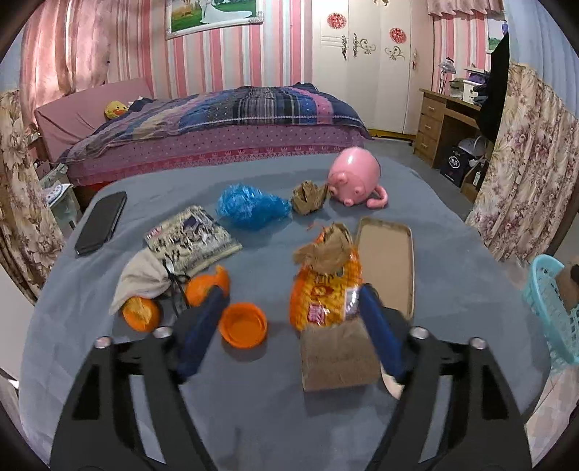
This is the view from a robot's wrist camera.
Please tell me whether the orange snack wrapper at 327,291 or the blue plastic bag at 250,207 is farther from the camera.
the blue plastic bag
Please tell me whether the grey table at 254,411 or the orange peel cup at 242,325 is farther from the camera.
the orange peel cup
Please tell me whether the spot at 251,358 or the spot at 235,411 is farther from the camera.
the spot at 251,358
